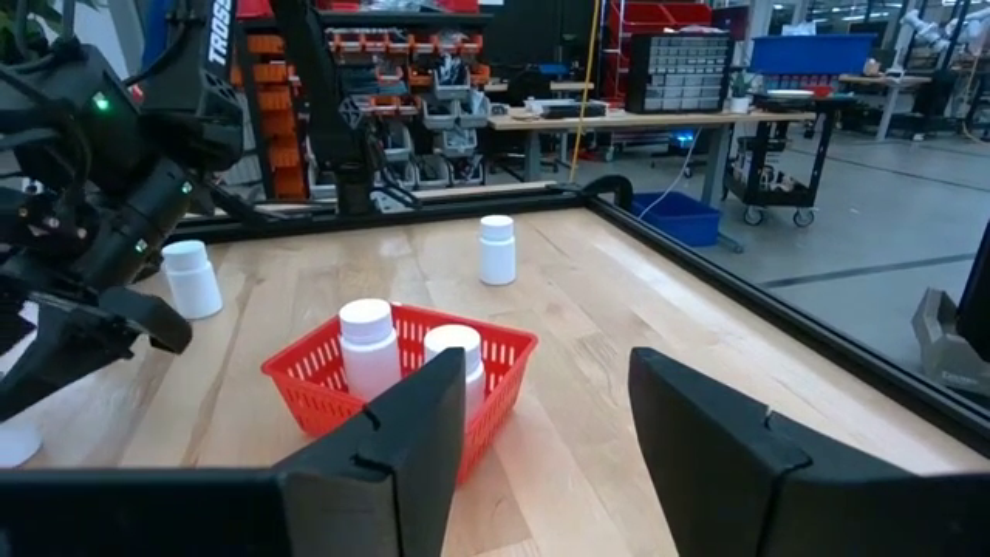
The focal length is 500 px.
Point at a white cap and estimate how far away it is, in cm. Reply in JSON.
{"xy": [365, 314], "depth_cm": 34.4}
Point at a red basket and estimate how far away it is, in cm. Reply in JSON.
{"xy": [311, 350], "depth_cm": 34.8}
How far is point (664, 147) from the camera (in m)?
4.57
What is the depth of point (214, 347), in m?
0.44
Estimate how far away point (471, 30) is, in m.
2.06
